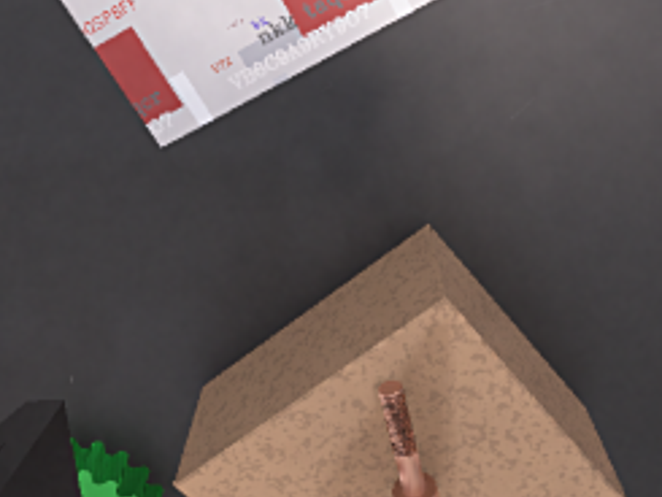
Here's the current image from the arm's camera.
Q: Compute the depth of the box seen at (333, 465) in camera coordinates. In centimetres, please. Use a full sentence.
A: In this image, the depth of the box seen at (333, 465) is roughly 19.5 cm.
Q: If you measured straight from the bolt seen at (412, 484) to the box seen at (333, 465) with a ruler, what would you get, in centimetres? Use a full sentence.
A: A string stretched from the bolt seen at (412, 484) to the box seen at (333, 465) would measure 2.1 cm.
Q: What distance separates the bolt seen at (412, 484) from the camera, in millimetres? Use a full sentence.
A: The distance between the lens and the bolt seen at (412, 484) is 186 mm.
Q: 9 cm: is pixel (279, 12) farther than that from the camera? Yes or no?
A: Yes.
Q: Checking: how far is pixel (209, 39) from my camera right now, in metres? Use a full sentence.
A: Pixel (209, 39) is at a depth of 0.179 m.
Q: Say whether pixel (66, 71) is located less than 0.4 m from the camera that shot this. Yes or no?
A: Yes.
